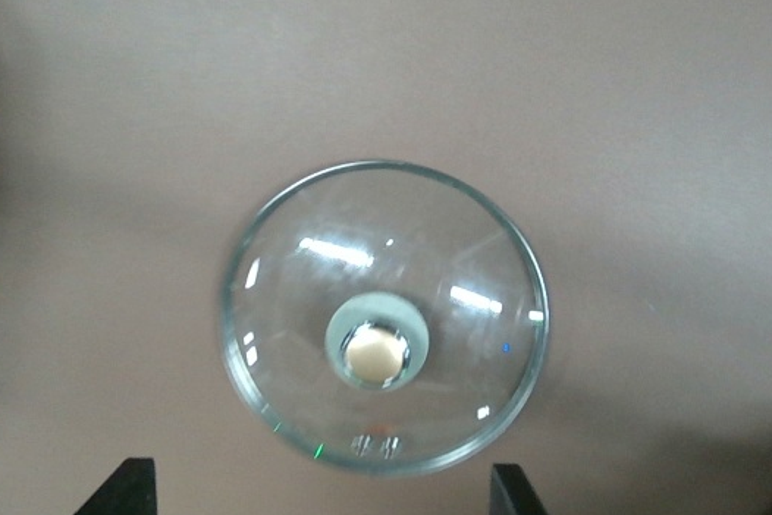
width of the lid @ column 458, row 257 in scene ... 10 inches.
measured depth of the lid @ column 458, row 257 ... 16 inches.
